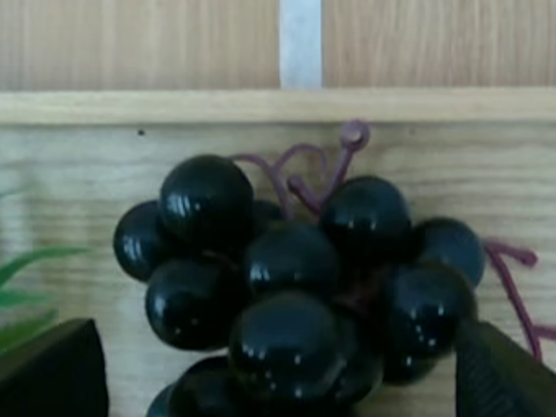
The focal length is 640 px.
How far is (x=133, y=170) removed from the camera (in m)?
0.181

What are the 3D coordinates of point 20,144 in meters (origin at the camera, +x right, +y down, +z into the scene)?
(-0.073, -0.018, 0.188)

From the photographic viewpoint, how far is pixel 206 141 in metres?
0.176

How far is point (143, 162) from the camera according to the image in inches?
7.11

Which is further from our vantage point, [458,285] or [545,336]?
[545,336]

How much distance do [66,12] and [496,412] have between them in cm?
16.5

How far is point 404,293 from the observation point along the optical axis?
12.6cm

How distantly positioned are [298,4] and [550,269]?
0.323ft

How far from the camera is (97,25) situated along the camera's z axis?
7.51 inches

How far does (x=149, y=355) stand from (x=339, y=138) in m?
0.081

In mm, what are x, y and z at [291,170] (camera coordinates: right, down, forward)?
(4, -10, 170)

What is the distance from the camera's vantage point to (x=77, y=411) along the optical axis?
0.112 metres

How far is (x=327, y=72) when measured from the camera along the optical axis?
174 millimetres

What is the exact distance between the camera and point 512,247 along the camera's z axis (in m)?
0.156

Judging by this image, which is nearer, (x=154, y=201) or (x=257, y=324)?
(x=257, y=324)

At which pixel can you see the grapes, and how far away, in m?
[290,334], 0.112 m

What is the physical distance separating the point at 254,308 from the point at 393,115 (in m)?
0.060
